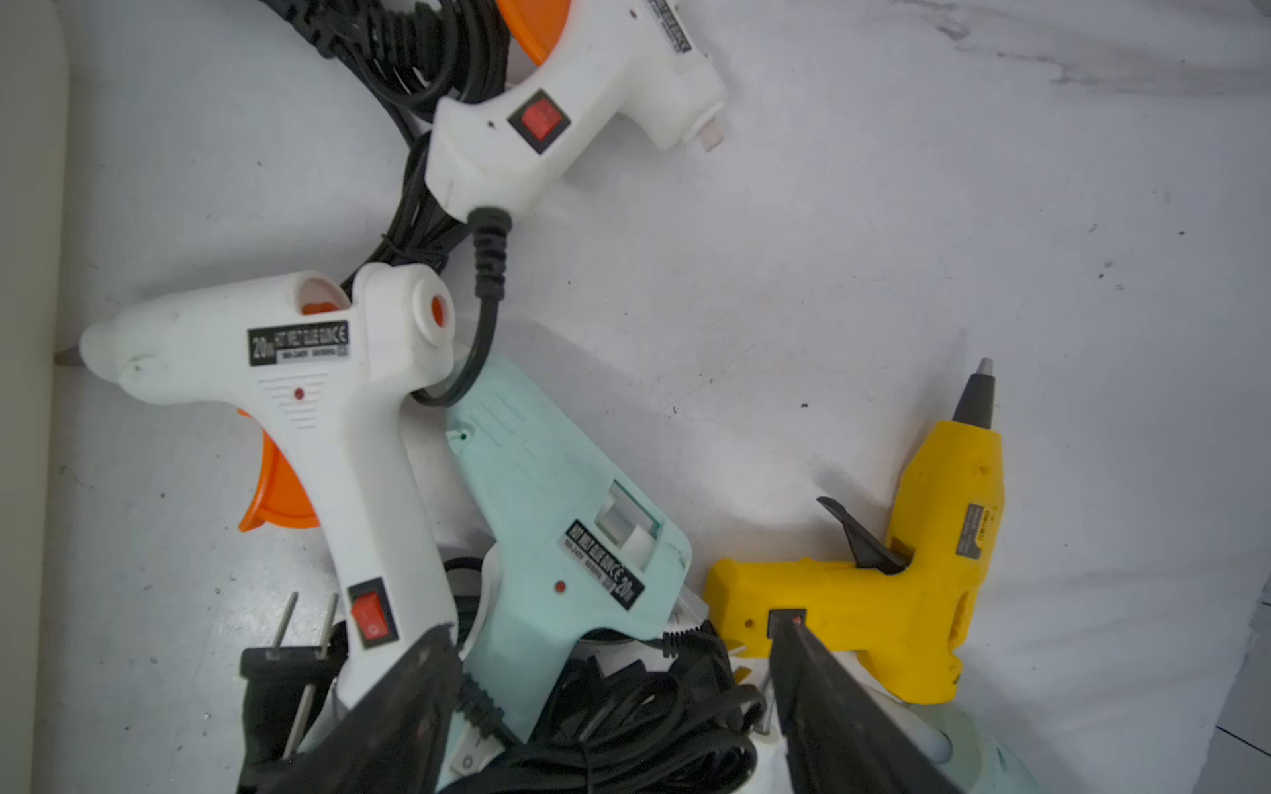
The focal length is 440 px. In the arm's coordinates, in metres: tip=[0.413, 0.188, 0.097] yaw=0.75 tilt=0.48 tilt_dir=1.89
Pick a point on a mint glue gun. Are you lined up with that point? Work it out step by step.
Mint glue gun: at (549, 493)
Spot straight below the gripper: (596, 578)
Error right in the picture ≈ -0.013 m
Error up in the picture ≈ 0.023 m
Picture right, in the arm's axes = (cos(yaw), sin(yaw)) = (cos(0.75), sin(0.75)) = (0.732, 0.682)
Picture up, in the arm's axes = (-sin(yaw), cos(yaw)) = (-0.682, 0.732)
Move = error right · picture right + error up · picture up = -0.013 · (0.732, 0.682) + 0.023 · (-0.682, 0.732) = (-0.025, 0.008) m
Goal = tip + move = (0.413, 0.188) + (-0.025, 0.008) = (0.388, 0.196) m
Distance to move = √((-0.025)² + 0.008²) = 0.026 m
Lined up (within 0.02 m)? 0.026 ≥ 0.02, so no
